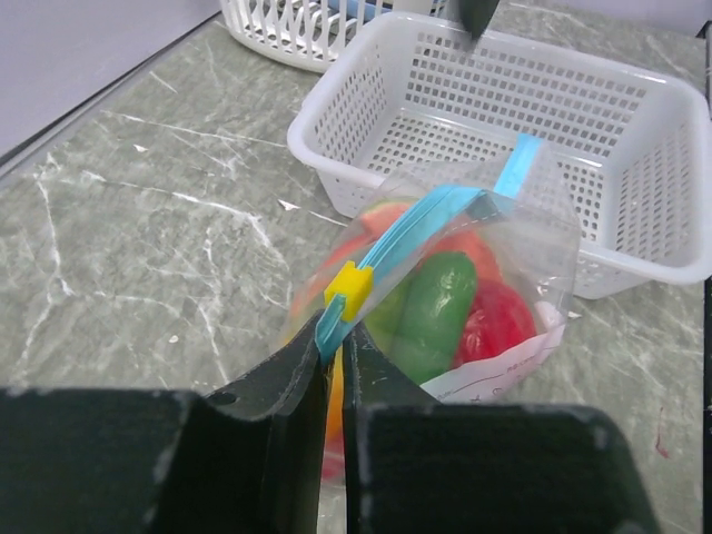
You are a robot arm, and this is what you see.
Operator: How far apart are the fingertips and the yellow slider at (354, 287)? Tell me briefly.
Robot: The distance separating the yellow slider at (354, 287) from the fingertips is 22 millimetres.
